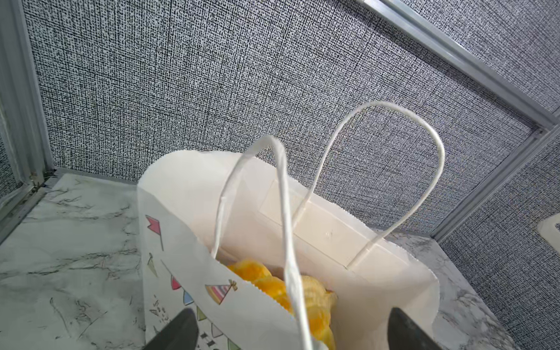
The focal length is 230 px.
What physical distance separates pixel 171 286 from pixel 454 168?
2.763 ft

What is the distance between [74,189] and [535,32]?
101.4cm

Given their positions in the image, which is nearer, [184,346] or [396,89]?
[184,346]

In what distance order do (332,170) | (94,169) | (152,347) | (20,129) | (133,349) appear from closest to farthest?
(152,347)
(133,349)
(20,129)
(94,169)
(332,170)

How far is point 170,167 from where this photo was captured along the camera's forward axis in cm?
17.6

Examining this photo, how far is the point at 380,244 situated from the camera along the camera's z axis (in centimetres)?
20.6

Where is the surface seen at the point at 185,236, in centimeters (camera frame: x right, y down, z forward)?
(-5.9, 3.6, 14.0)

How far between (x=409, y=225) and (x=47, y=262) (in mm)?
936

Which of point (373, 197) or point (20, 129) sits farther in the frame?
point (373, 197)

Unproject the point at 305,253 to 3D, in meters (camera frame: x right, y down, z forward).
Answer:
(0.027, 0.077, 0.231)

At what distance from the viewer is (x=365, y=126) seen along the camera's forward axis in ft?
1.826

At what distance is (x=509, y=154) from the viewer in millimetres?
731

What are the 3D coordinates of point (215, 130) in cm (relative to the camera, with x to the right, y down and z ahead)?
(-13.4, -8.6, 48.6)

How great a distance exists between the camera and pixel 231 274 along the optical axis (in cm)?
12.8

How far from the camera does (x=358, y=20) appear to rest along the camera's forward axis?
434mm

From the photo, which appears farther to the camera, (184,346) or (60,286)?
(60,286)

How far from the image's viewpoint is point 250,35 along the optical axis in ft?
1.343

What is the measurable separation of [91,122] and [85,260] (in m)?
0.240

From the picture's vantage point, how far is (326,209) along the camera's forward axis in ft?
0.692

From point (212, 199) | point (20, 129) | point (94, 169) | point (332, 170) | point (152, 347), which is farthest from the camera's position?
point (332, 170)

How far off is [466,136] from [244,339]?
78.6 centimetres

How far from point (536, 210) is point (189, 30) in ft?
3.247

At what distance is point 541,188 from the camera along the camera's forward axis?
2.119ft
